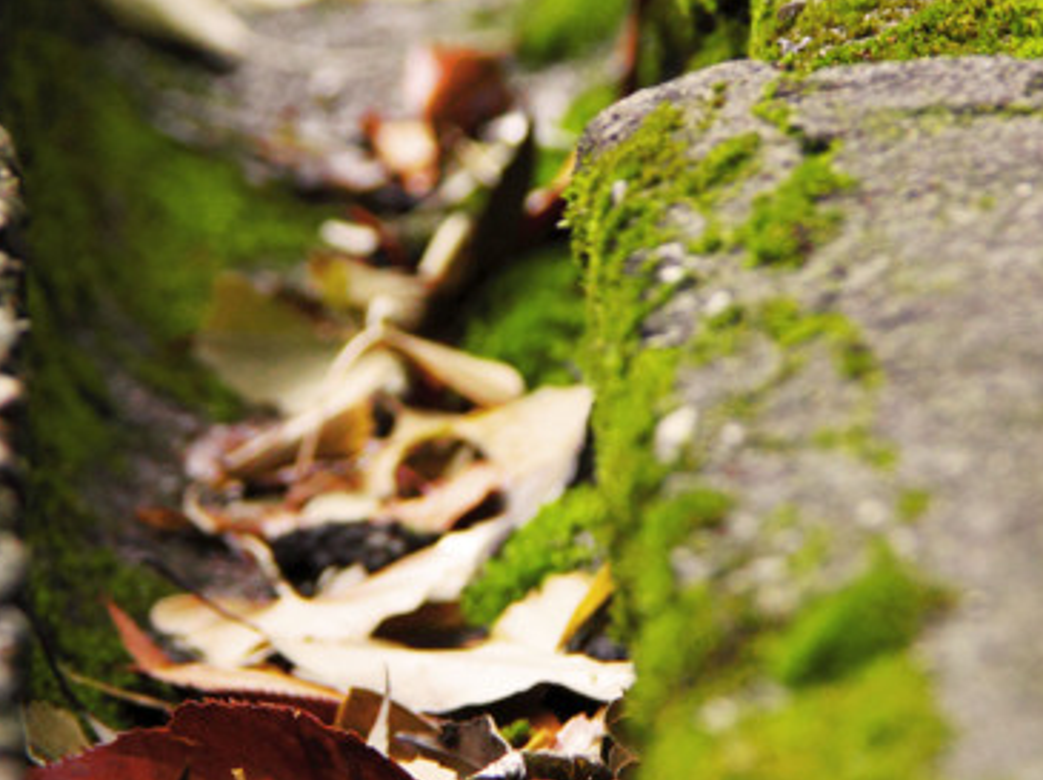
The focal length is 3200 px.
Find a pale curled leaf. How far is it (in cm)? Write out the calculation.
Location: (455, 672)
Endpoints: (155, 618), (630, 684)
Span in the image = √((630 - 155)² + (684 - 618)²) = 480 px
True span ≈ 8.9 cm
Depth = focal length × true span / span in the image = 3200 × 8.9 / 480 = 59.3 cm
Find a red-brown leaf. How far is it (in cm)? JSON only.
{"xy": [204, 752], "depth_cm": 56.7}
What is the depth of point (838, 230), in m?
0.521
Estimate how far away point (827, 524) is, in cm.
47.7
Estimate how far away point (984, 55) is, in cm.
55.6
